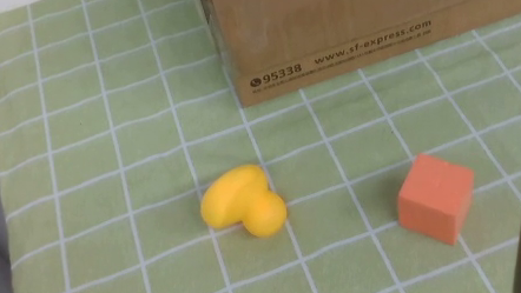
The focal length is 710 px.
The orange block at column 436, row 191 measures 4.2cm across.
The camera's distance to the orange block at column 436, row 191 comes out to 44.1cm.
